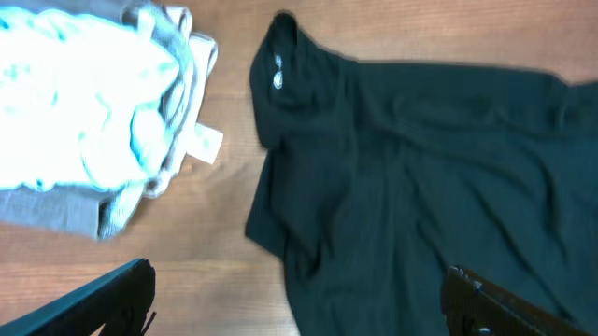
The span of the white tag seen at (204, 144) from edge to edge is 37 mm.
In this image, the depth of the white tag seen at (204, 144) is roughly 384 mm.
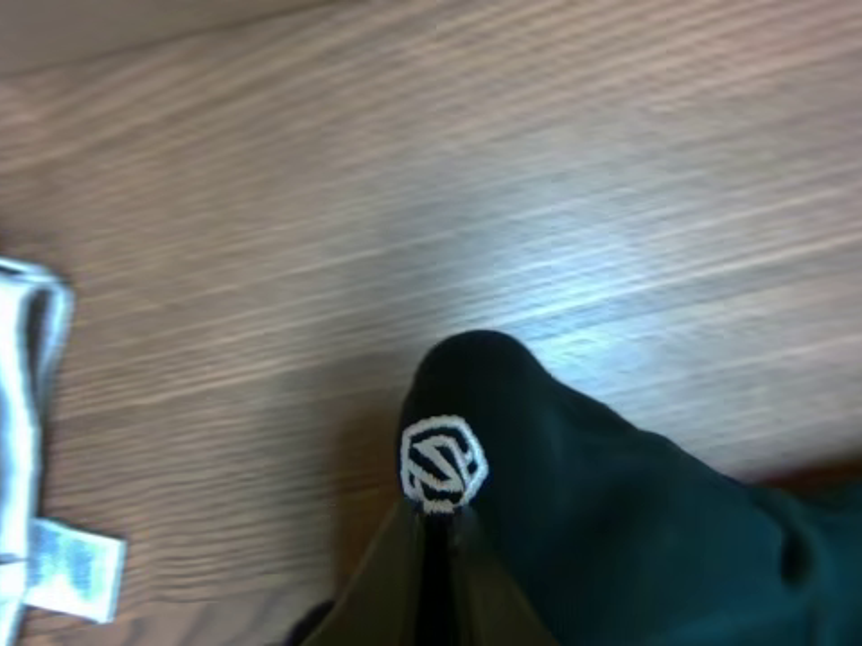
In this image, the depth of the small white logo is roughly 92 mm.
